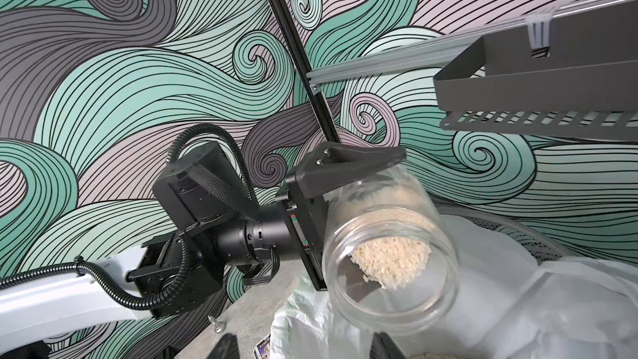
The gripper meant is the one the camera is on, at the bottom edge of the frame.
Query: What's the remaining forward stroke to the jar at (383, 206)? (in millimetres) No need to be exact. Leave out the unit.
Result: 86
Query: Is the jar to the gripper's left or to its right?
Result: right
